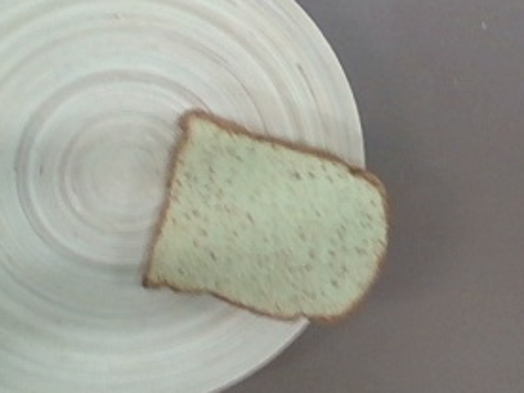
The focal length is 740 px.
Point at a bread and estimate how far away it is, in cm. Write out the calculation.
Pixel: (272, 228)
Edges: (166, 197), (383, 250)
Apparent size = √((383 - 166)² + (250 - 197)²) = 223 px
True size ≈ 14.0 cm
Depth = focal length · true size / apparent size = 740 · 14.0 / 223 = 46.5 cm
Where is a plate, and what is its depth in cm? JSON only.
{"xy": [10, 135], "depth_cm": 43.9}
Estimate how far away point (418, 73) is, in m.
0.511
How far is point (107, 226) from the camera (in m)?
0.470
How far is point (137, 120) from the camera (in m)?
0.462
